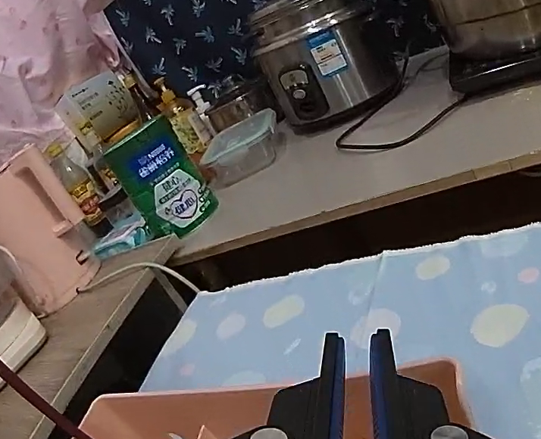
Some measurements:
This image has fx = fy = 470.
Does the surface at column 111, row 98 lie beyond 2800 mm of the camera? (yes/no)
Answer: No.
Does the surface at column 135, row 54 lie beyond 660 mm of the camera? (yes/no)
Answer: Yes.
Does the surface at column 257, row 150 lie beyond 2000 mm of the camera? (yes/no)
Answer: No.
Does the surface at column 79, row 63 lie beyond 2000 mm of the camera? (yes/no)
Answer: No.
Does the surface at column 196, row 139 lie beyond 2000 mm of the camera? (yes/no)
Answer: No.
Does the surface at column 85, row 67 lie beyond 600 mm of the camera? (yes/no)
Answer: Yes.
